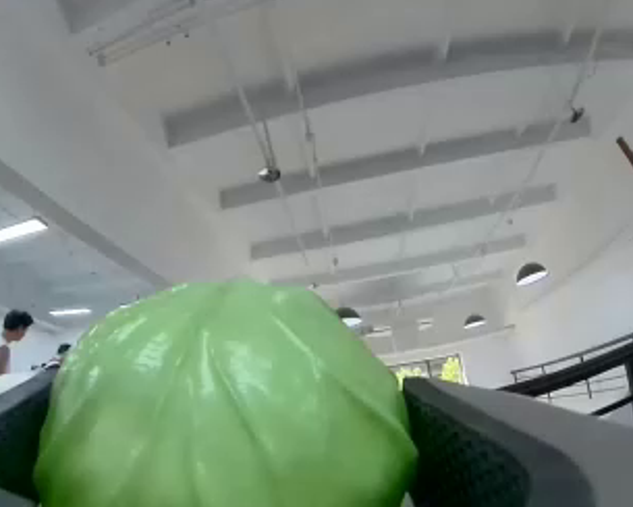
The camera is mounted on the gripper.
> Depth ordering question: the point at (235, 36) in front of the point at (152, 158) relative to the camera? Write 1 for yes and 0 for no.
1
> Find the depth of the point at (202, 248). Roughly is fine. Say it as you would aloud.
three hundred seventy centimetres
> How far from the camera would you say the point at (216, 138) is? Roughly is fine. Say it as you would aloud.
two hundred ninety-five centimetres
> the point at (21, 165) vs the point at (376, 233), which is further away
the point at (376, 233)
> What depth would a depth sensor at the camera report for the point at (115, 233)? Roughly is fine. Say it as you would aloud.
two hundred four centimetres
